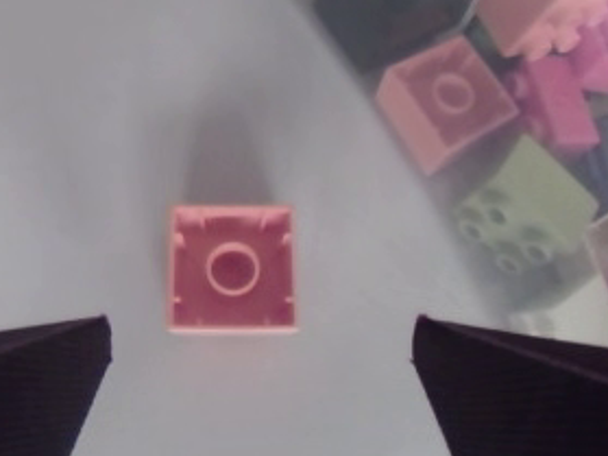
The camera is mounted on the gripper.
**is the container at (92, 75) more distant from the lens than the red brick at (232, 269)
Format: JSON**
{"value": true}

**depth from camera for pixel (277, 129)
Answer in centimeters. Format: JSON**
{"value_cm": 15.6}

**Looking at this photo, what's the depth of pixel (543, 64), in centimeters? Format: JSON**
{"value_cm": 13.8}

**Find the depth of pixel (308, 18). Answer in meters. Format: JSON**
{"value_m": 0.170}

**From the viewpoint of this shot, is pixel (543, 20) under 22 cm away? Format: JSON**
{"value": true}

